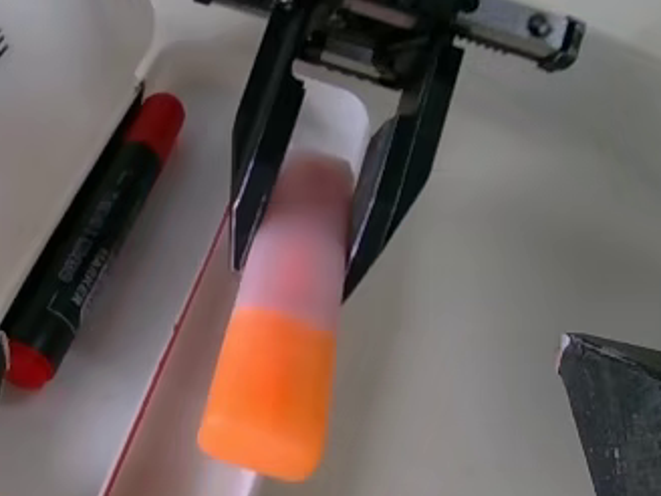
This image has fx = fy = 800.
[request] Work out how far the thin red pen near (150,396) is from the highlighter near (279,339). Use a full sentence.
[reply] A straight line from the thin red pen near (150,396) to the highlighter near (279,339) would be 2.8in long.
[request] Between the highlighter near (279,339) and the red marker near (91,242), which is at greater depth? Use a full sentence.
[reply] Of the highlighter near (279,339) and the red marker near (91,242), the more remote from the camera is the red marker.
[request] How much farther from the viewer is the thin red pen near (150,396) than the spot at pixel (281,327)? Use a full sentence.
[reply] The additional distance from the camera to the thin red pen near (150,396), beyond the spot at pixel (281,327), is 2.0in.
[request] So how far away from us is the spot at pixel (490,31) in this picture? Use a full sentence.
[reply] The distance from the camera to the spot at pixel (490,31) comes out to 8.2in.
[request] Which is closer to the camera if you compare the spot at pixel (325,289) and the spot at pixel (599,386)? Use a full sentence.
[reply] Between the spot at pixel (325,289) and the spot at pixel (599,386), the lens is nearest to the spot at pixel (599,386).
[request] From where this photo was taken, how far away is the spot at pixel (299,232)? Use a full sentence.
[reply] Looking through the camera, the spot at pixel (299,232) is about 7.9in away.
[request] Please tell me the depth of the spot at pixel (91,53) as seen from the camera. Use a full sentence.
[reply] The depth of the spot at pixel (91,53) is 10.7in.
